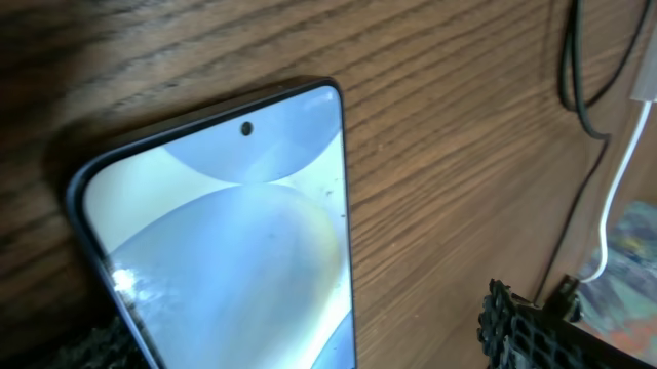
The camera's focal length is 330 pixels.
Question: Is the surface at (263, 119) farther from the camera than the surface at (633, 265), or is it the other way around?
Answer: The surface at (633, 265)

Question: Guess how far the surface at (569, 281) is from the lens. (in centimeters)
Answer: Approx. 52.3 cm

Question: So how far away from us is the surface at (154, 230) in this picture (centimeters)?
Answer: Approx. 7.9 cm

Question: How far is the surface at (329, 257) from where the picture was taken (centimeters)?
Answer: Approx. 12.3 cm

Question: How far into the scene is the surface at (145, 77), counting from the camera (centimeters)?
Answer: Approx. 7.6 cm

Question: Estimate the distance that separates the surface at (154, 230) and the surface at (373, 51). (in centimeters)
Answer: Approx. 8.8 cm

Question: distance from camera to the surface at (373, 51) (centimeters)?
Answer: Approx. 11.5 cm

